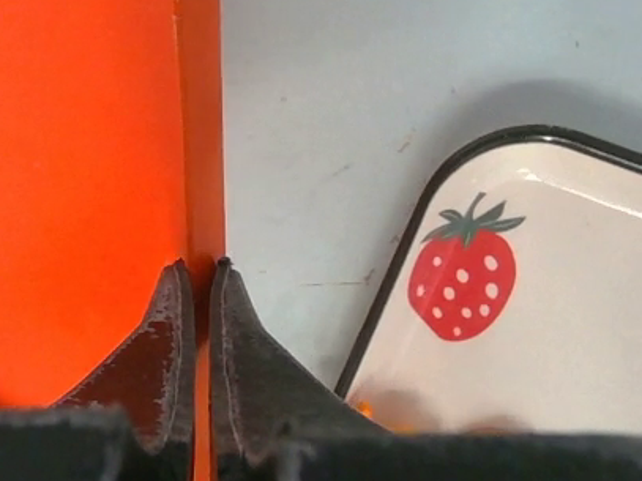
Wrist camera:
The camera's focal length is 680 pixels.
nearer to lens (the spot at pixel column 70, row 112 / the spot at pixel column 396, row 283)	spot at pixel column 70, row 112
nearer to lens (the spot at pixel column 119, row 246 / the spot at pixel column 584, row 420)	spot at pixel column 119, row 246
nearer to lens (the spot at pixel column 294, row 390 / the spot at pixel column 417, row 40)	spot at pixel column 294, row 390
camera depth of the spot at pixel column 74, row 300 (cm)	18.3
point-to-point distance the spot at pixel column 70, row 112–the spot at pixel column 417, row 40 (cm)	16.1
